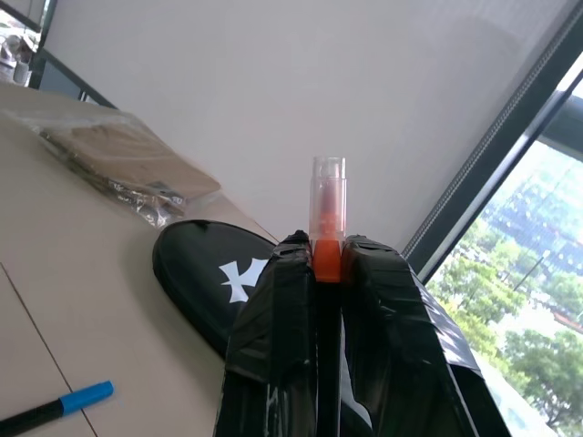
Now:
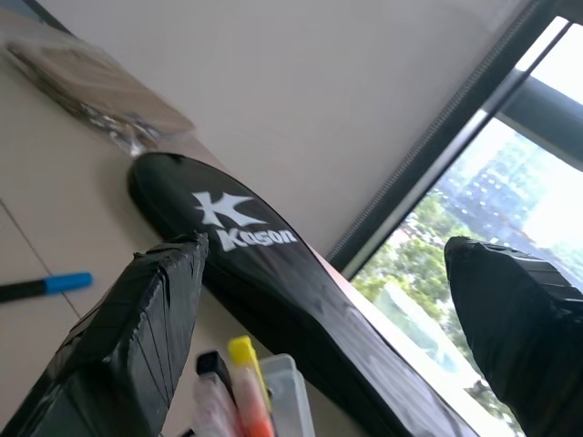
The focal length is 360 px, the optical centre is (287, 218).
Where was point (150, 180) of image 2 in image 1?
[177, 257]
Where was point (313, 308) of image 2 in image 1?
hidden
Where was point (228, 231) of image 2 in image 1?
hidden
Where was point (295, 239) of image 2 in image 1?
hidden
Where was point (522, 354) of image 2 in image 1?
on the gripper
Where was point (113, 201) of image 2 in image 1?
[143, 283]
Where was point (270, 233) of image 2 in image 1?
hidden
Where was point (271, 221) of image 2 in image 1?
hidden
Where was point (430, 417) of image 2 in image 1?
out of view
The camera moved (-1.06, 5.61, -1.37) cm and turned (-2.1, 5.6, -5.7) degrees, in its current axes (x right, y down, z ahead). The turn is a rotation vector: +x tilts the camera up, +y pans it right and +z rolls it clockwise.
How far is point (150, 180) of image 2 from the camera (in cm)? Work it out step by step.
Same point in image 1: (177, 257)
Lens distortion: small
With the camera's turn undone = (177, 257) rotated by (2.1, -5.6, 5.7) degrees = (135, 232)
Disparity in y = 232 − 180 = 52 px
Pixels from centre = 232 − 218 = 14 px
Depth = (focal length × move down − pixels from centre × move ahead) / disparity = (360 × 5.61 − 14 × (-1.37)) / 52 = (2019.6 − (-19.18)) / 52 = 2038.78 / 52 = 39.2 cm
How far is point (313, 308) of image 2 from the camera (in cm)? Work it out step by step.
Same point in image 1: hidden, so can't triangulate
Depth by eye ≈ 33.4 cm
